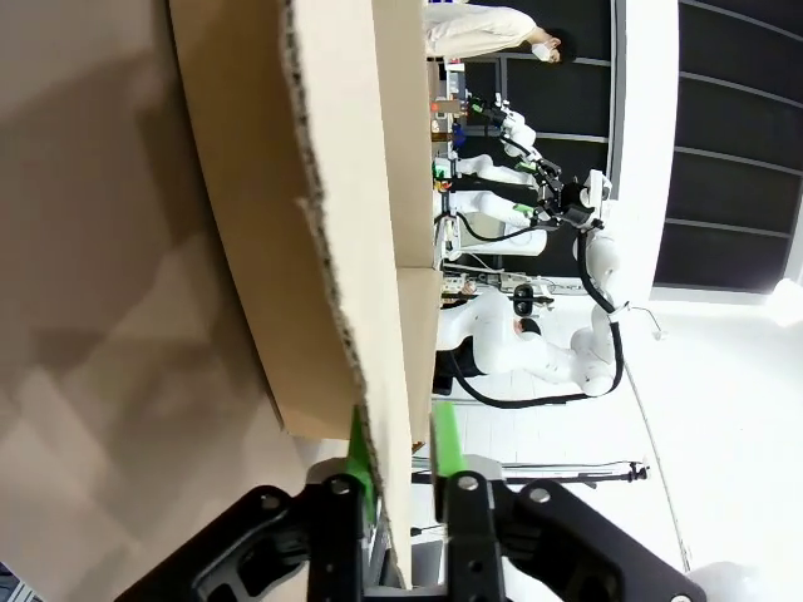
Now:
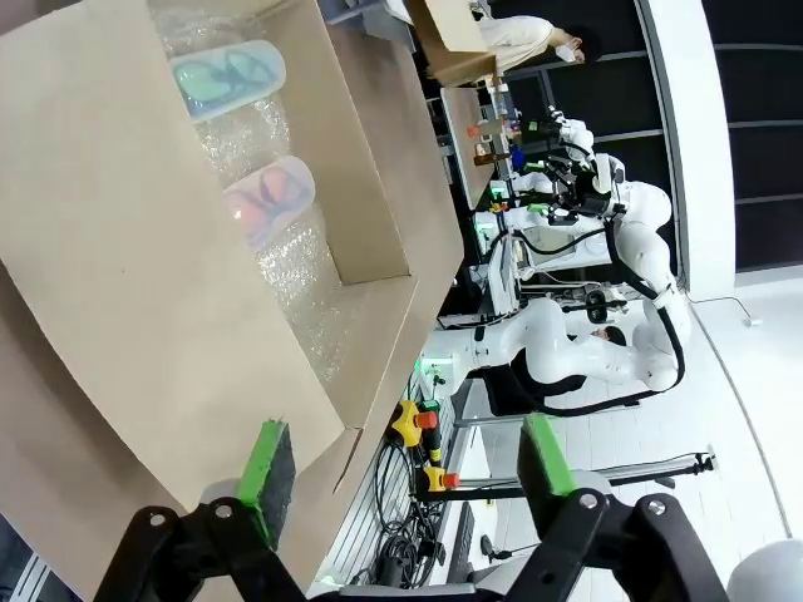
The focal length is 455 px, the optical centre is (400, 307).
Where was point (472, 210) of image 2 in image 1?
hidden
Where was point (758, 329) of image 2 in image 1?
[666, 343]
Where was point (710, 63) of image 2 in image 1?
[672, 86]
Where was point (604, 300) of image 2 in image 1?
[531, 294]
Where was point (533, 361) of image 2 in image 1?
[480, 351]
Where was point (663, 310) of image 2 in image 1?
[615, 324]
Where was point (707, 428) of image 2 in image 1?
[606, 429]
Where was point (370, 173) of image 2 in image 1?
[423, 157]
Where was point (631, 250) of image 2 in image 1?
[600, 265]
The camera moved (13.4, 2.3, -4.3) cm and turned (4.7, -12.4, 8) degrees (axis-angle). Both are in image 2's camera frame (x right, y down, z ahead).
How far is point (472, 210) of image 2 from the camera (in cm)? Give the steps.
Same point in image 1: hidden, so can't triangulate
Depth ≈ 234.2 cm
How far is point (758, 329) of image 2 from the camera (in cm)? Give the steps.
Same point in image 1: (666, 343)
Lens distortion: too large to triangulate
Depth ≈ 362.3 cm
